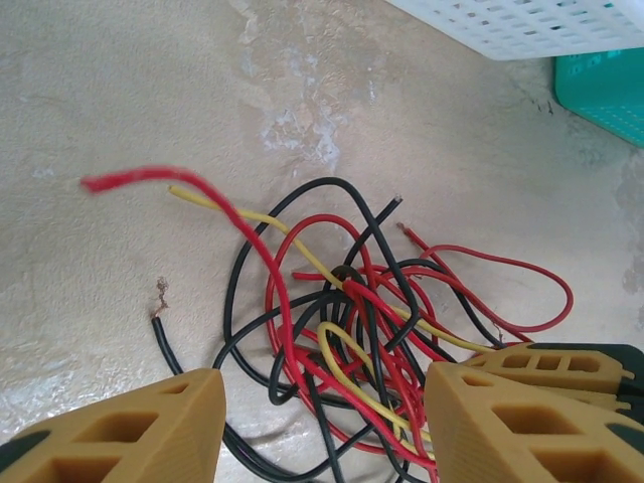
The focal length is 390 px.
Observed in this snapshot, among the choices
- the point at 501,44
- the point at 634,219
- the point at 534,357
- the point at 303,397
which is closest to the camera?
the point at 534,357

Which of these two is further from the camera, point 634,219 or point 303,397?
point 634,219

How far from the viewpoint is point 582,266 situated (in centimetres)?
33.0

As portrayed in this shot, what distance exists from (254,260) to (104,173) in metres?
0.066

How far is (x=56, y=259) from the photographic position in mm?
132

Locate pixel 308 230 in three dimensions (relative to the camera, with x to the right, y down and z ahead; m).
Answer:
(-0.004, -0.004, 0.185)

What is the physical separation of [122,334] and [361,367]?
0.102m

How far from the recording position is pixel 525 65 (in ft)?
0.934

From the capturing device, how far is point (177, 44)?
153 mm

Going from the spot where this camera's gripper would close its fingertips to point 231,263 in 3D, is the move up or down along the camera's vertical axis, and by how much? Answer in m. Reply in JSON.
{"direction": "up", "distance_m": 0.024}

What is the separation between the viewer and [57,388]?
13.2cm

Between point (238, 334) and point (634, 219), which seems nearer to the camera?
point (238, 334)

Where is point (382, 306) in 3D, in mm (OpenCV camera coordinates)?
(25, 26, 151)

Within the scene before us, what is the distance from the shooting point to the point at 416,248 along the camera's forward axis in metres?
0.223

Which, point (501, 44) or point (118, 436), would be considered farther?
point (501, 44)

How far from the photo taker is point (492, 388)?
0.248ft

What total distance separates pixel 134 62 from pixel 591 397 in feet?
0.646

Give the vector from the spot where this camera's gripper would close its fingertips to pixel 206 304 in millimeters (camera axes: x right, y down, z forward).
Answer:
(-46, -8, 65)

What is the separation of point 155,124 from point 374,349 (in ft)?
0.388

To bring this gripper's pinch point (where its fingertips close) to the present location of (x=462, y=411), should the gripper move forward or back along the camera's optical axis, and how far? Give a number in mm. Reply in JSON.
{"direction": "back", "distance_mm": 23}

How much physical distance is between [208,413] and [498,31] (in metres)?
0.227

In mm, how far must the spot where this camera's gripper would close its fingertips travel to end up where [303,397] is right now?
91

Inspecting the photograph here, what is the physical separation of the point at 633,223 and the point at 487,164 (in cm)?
24.4

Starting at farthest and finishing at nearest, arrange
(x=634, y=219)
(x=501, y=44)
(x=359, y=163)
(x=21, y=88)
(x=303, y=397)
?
(x=634, y=219)
(x=501, y=44)
(x=359, y=163)
(x=303, y=397)
(x=21, y=88)

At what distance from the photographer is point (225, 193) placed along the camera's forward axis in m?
0.163

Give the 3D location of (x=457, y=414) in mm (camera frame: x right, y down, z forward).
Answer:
(26, 33, 73)

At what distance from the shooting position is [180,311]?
15.3cm
